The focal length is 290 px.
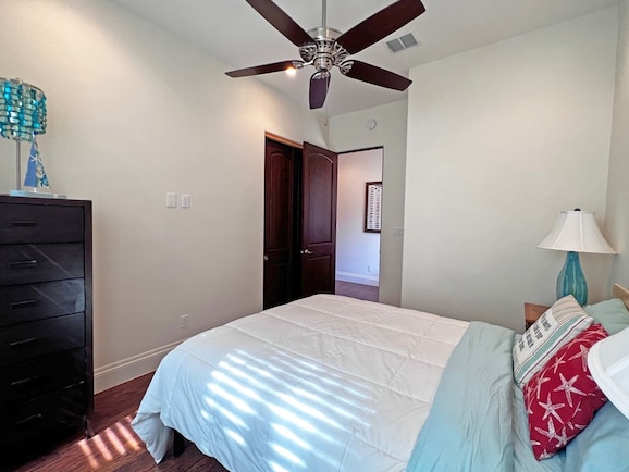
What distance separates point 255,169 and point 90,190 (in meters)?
1.55

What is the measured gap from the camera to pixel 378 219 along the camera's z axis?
5.92 metres

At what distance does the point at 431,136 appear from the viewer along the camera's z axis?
279 centimetres

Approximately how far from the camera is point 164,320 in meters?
2.51

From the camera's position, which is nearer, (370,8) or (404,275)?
(370,8)

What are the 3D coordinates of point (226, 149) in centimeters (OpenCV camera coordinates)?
(-88, -87, 289)

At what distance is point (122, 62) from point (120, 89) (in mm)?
205

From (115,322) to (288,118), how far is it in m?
2.80

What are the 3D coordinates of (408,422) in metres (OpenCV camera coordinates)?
(0.31, 0.60, 0.94)

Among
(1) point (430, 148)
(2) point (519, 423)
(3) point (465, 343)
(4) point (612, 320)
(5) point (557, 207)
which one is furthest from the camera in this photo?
(1) point (430, 148)

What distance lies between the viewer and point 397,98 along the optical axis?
351 centimetres

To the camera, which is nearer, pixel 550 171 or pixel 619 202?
pixel 619 202

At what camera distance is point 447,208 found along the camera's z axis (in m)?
2.72

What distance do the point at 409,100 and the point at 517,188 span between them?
1316 mm

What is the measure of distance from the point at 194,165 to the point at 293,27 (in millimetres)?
1546

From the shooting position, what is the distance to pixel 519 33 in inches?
90.0

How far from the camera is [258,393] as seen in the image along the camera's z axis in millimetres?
1113

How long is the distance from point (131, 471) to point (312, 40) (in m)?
2.46

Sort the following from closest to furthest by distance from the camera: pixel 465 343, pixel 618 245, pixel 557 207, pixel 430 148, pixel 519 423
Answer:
pixel 519 423
pixel 465 343
pixel 618 245
pixel 557 207
pixel 430 148

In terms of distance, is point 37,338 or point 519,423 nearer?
point 519,423

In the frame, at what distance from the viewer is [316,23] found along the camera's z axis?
7.20 feet

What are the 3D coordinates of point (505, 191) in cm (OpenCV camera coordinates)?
(164, -38, 244)

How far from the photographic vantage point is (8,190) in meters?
1.67
